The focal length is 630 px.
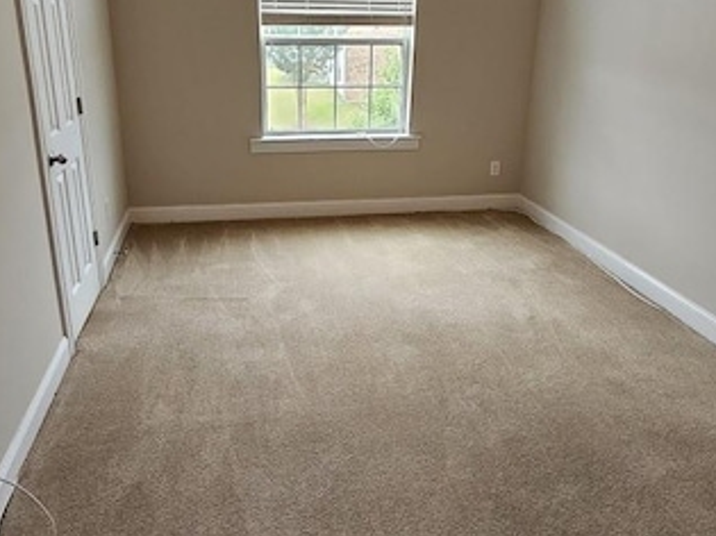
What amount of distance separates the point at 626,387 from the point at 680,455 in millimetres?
419

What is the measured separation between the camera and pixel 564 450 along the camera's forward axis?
2.24 m

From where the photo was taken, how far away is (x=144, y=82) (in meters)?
3.91

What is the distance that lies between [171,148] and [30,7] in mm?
1863

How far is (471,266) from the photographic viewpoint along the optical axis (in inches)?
147

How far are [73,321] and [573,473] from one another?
2104 millimetres

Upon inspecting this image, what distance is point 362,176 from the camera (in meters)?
4.47

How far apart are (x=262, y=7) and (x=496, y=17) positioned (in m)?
1.60

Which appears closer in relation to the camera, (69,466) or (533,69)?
(69,466)

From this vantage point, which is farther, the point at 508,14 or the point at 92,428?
the point at 508,14

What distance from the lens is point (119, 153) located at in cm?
393

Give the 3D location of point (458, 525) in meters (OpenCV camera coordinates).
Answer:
(0.29, 0.75, 1.92)

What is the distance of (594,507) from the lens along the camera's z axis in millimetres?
2000

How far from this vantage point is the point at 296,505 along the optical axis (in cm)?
198

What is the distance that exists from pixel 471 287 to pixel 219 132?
1973 mm

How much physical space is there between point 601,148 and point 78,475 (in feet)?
10.5

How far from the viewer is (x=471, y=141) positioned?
4.51m

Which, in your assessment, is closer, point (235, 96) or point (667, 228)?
point (667, 228)

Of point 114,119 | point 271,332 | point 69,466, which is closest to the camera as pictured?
point 69,466

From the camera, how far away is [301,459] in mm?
2170

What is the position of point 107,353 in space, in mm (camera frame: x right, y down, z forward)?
(-1094, 358, 2770)

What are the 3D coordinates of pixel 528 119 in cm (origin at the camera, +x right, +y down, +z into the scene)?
(124, -110, 450)

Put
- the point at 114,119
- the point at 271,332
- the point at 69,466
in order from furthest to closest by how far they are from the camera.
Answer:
1. the point at 114,119
2. the point at 271,332
3. the point at 69,466
